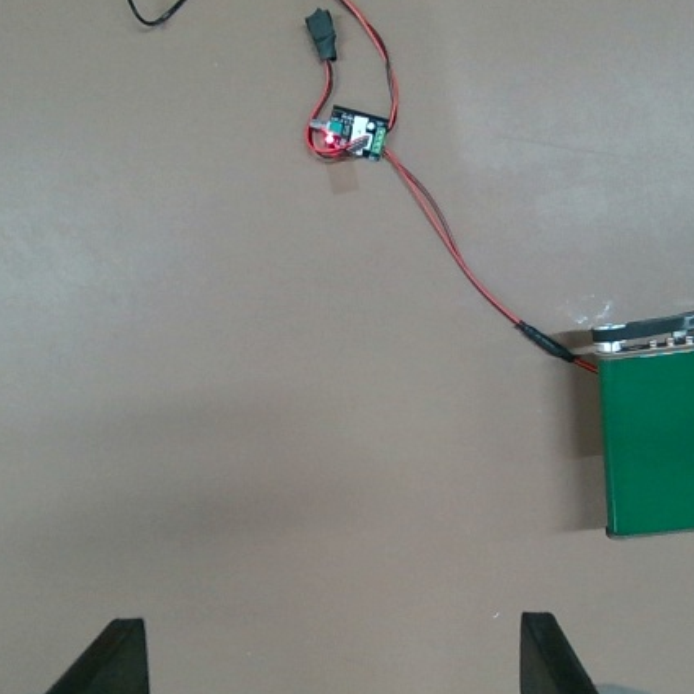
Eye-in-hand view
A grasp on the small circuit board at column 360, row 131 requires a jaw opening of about 3.3 centimeters.
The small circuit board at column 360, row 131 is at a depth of 52.8 centimeters.
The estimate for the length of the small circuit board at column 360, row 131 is 5.1 centimeters.
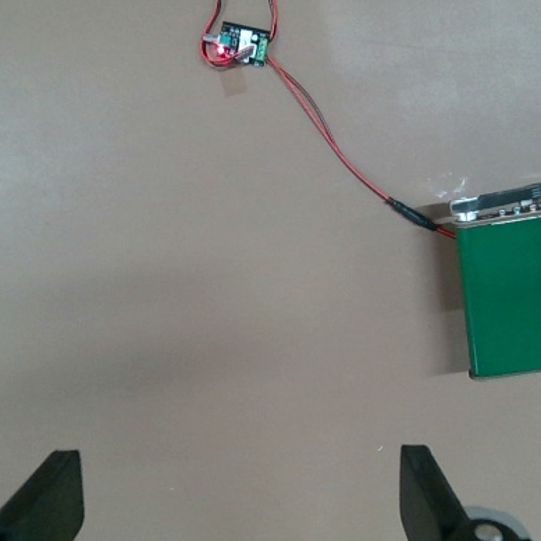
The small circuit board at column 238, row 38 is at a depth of 53.0 centimeters.
